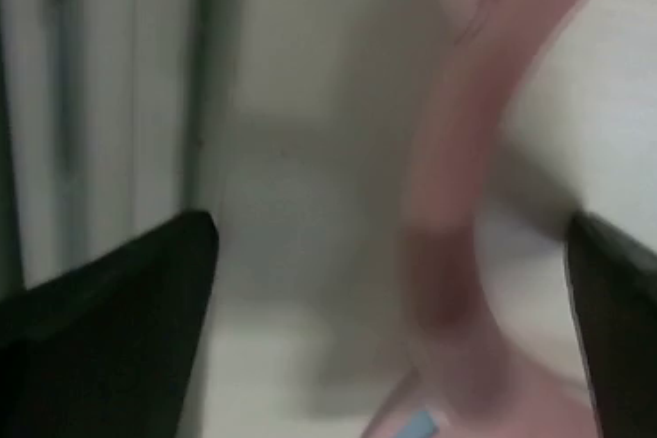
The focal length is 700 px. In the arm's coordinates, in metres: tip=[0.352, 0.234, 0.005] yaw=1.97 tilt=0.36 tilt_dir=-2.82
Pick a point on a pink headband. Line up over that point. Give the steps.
Pink headband: at (447, 194)
Where the gripper would land: (388, 220)
Error right in the picture ≈ 0.011 m
Error up in the picture ≈ 0.011 m
Picture right, in the arm's axes = (cos(yaw), sin(yaw)) = (cos(1.97), sin(1.97)) = (-0.389, 0.921)
Picture up, in the arm's axes = (-sin(yaw), cos(yaw)) = (-0.921, -0.389)
Move = error right * picture right + error up * picture up = 0.011 * (-0.389, 0.921) + 0.011 * (-0.921, -0.389) = (-0.014, 0.006) m
Target = tip + move = (0.352, 0.234) + (-0.014, 0.006) = (0.338, 0.240) m
Distance to move = sqrt((-0.014)^2 + 0.006^2) = 0.015 m
Lined up before the move (within 0.02 m)? 0.015 < 0.02, so yes
